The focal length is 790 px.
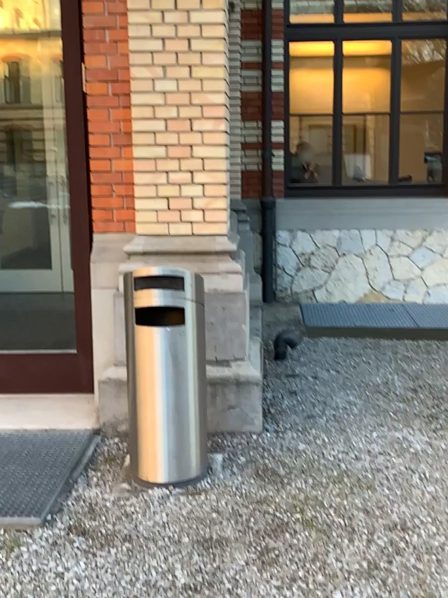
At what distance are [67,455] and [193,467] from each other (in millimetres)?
673

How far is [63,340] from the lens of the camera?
5.02m

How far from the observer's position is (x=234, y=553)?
3.11 metres

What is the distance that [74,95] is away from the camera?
4578mm

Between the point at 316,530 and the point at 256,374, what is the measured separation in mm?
1319

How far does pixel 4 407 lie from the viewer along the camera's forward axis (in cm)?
482

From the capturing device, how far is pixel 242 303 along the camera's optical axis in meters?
4.34

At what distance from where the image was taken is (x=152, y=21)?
416 centimetres

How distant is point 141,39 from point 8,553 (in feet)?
8.63

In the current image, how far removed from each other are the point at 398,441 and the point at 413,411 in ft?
1.53

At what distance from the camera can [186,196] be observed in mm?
4320

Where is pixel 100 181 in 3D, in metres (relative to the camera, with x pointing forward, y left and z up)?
(4.65, 0.73, 0.70)

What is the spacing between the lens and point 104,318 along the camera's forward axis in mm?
4761

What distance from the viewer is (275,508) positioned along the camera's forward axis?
349 centimetres

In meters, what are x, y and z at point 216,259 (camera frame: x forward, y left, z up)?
(4.32, 0.04, 0.22)

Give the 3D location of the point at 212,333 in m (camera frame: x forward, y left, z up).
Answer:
(4.32, 0.06, -0.19)
